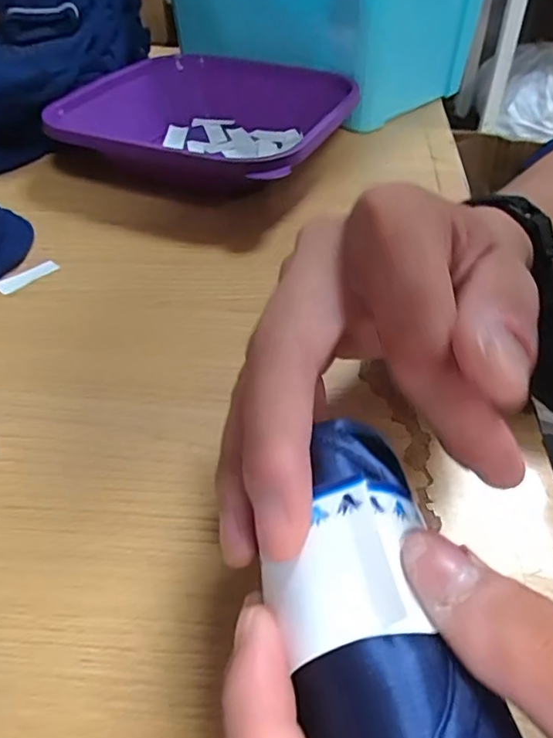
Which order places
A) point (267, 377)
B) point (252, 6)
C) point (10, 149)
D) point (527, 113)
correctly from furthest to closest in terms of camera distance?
point (527, 113) → point (252, 6) → point (10, 149) → point (267, 377)

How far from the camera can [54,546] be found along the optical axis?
19.2 centimetres

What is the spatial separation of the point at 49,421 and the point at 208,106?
32.6cm

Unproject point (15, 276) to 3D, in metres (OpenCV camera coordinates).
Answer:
(-0.142, -0.050, 0.307)

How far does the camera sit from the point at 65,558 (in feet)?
0.618

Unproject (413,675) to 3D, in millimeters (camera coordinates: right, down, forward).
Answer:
(24, 54, 96)

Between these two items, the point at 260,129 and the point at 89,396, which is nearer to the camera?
the point at 89,396

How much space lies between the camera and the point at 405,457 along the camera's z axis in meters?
0.217

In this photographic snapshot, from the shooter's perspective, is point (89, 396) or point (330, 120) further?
point (330, 120)

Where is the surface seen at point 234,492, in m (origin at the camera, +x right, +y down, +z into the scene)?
(-0.011, 0.033, 0.145)

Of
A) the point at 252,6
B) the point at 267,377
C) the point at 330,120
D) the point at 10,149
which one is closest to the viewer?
the point at 267,377

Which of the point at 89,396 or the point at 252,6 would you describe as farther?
the point at 252,6

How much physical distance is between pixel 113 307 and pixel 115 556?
0.141 meters

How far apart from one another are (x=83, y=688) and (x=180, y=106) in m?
0.423

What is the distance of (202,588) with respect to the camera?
180 millimetres

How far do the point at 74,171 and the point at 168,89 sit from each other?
0.114 m

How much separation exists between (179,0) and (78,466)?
1.775 ft

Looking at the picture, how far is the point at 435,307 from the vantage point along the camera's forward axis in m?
0.135

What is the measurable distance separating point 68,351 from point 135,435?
65 millimetres

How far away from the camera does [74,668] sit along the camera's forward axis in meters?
0.162

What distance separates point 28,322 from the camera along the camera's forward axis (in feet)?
0.918

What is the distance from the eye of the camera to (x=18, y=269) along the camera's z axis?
0.314 metres

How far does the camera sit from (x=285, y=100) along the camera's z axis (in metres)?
0.440
